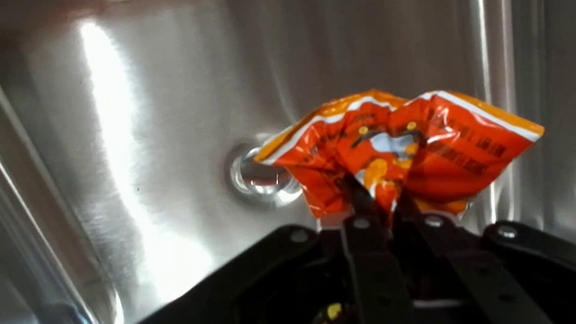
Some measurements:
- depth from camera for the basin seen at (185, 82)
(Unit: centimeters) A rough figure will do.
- 32 centimeters.
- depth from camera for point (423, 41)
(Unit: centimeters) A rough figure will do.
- 31 centimeters.
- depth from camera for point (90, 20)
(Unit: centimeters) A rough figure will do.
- 30 centimeters.
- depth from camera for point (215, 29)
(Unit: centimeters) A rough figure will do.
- 31 centimeters.
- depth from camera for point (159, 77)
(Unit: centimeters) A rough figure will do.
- 32 centimeters.
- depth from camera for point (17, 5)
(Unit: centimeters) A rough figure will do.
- 29 centimeters.
